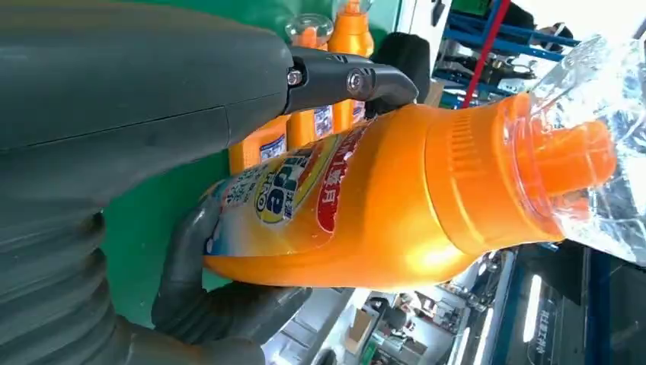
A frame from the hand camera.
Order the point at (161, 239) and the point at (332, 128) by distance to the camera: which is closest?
Of the point at (161, 239) and the point at (332, 128), the one in front from the camera's view is the point at (161, 239).
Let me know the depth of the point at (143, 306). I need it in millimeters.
The camera sees the point at (143, 306) at a depth of 385 millimetres.
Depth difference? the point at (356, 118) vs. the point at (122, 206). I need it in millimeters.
The camera's distance to the point at (356, 118) is greater than its distance to the point at (122, 206) by 284 millimetres.
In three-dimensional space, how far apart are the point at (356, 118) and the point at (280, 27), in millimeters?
Measured point to point, the point at (356, 118) and the point at (280, 27) are 223 millimetres apart.
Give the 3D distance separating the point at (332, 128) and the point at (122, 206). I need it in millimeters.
The straight-line distance between the point at (332, 128) and the point at (122, 206) is 321 millimetres.
